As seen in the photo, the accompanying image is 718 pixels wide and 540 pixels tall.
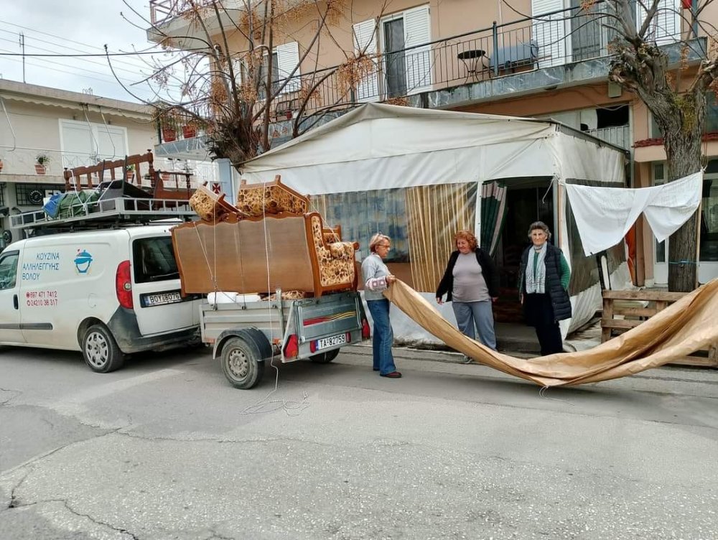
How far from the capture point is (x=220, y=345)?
22.2 feet

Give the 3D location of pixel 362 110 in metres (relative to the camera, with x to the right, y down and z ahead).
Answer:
(0.05, -2.32, 8.60)

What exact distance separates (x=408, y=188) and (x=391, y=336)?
2.59m

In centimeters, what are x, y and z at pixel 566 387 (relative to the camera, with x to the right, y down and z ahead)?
(211, 119, 599)

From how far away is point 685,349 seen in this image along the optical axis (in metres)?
5.06

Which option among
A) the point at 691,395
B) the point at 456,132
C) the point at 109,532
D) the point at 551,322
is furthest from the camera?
the point at 456,132

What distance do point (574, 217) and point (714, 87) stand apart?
250cm

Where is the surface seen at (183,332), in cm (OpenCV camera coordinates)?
(-237, 84, 795)

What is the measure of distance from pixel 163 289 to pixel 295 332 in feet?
8.16

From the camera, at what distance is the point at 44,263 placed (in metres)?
8.27

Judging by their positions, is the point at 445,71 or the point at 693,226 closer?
the point at 693,226

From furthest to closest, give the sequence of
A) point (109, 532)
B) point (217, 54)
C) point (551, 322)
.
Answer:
1. point (217, 54)
2. point (551, 322)
3. point (109, 532)

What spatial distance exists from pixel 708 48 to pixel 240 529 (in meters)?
10.8

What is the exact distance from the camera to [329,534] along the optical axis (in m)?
3.32

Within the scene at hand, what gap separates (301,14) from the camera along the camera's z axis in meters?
13.0

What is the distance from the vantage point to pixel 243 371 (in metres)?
6.53

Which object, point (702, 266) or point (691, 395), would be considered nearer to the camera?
point (691, 395)

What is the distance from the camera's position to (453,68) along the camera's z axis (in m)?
13.2

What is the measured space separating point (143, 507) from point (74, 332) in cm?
487

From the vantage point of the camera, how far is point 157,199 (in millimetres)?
8484

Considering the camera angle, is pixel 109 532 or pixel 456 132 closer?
pixel 109 532

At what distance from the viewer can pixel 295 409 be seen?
568 centimetres

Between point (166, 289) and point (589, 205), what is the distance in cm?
552
